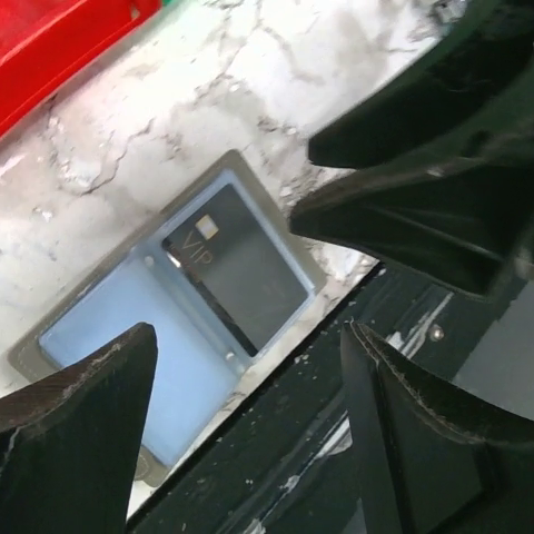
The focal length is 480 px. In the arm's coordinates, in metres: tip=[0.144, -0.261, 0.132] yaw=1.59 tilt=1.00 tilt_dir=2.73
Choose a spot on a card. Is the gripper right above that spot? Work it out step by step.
Card: at (238, 267)
Going straight down, the gripper lands at: (138, 311)
Gap right in the image: about 0.056 m
Gap up in the image: about 0.023 m
Image right, in the arm's axes = (cos(yaw), sin(yaw)) = (cos(1.59), sin(1.59)) = (-0.019, 1.000)
Image up, in the arm's axes = (-sin(yaw), cos(yaw)) = (-1.000, -0.019)
Move = gap right * image right + gap up * image up = 0.056 * (-0.019, 1.000) + 0.023 * (-1.000, -0.019) = (-0.024, 0.056) m
Target = tip + move = (0.144, -0.261) + (-0.024, 0.056) = (0.120, -0.205) m
Length of the move = sqrt((-0.024)^2 + 0.056^2) = 0.061 m
Lined up (within 0.02 m)? 0.061 >= 0.02, so no
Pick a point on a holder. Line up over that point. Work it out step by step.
Holder: at (181, 356)
Going straight down, the gripper lands at: (138, 311)
Gap right in the image: about 0.023 m
Gap up in the image: about -0.023 m
Image right, in the arm's axes = (cos(yaw), sin(yaw)) = (cos(1.59), sin(1.59)) = (-0.019, 1.000)
Image up, in the arm's axes = (-sin(yaw), cos(yaw)) = (-1.000, -0.019)
Move = gap right * image right + gap up * image up = 0.023 * (-0.019, 1.000) + (-0.023) * (-1.000, -0.019) = (0.023, 0.023) m
Target = tip + move = (0.144, -0.261) + (0.023, 0.023) = (0.167, -0.238) m
Length of the move = sqrt(0.023^2 + 0.023^2) = 0.033 m
Lined up before moving (within 0.02 m)? 0.033 >= 0.02, so no
